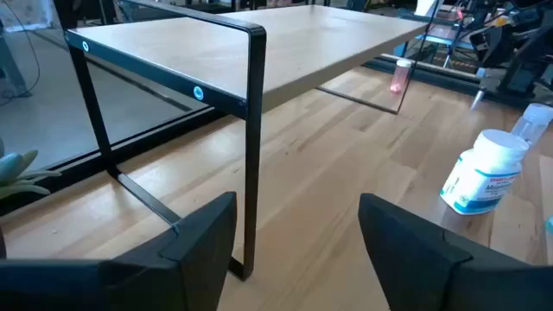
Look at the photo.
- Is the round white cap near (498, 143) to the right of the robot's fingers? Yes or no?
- yes
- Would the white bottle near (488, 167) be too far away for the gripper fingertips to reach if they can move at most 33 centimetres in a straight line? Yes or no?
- no
